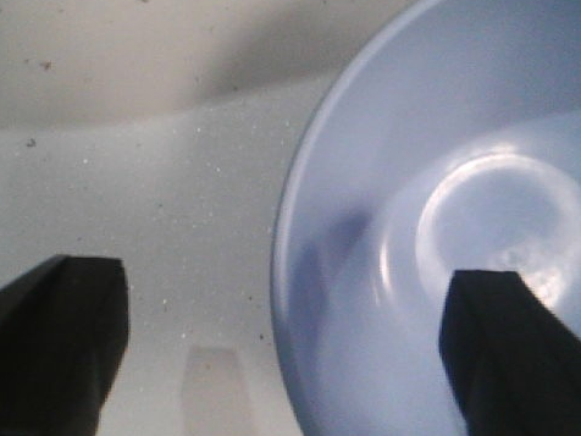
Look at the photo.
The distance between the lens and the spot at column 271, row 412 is 17.9 cm.
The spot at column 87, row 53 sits 17.7 cm from the camera.
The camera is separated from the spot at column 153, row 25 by 17.7 cm.
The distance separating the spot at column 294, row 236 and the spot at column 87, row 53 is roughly 9.6 cm.
